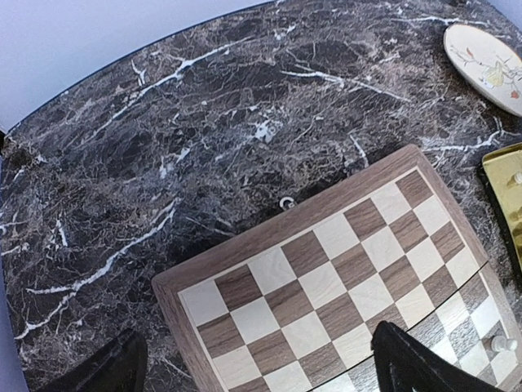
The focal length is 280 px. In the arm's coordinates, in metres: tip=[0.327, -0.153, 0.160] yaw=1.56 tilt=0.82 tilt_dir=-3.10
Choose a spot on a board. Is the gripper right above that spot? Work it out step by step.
Board: at (276, 310)
Going straight down, the gripper lands at: (269, 326)
Offset right in the image ≈ 0.006 m
Offset up in the image ≈ 0.012 m
Image right, in the arm's axes = (cos(yaw), sin(yaw)) = (cos(1.56), sin(1.56)) = (0.011, 1.000)
Image up, in the arm's axes = (-sin(yaw), cos(yaw)) = (-1.000, 0.011)
Move = offset right × image right + offset up × image up = 0.006 × (0.011, 1.000) + 0.012 × (-1.000, 0.011) = (-0.012, 0.006) m
New position = tip + move = (0.327, -0.153) + (-0.012, 0.006) = (0.315, -0.147) m
Distance to move = √((-0.012)² + 0.006²) = 0.013 m
Lined up (within 0.02 m)? 0.013 < 0.02, so yes
